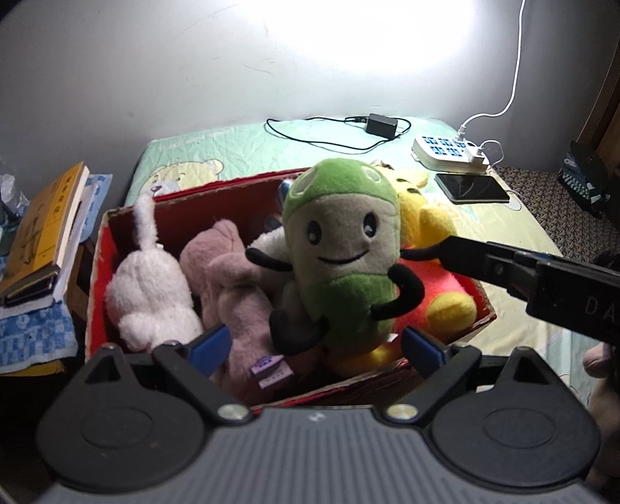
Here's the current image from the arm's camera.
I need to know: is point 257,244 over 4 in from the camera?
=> yes
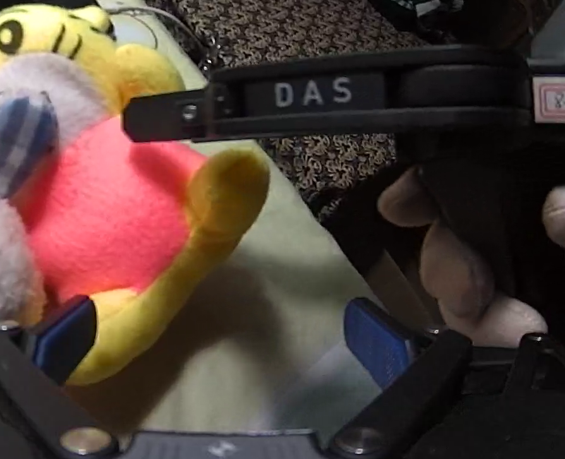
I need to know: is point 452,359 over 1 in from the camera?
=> yes
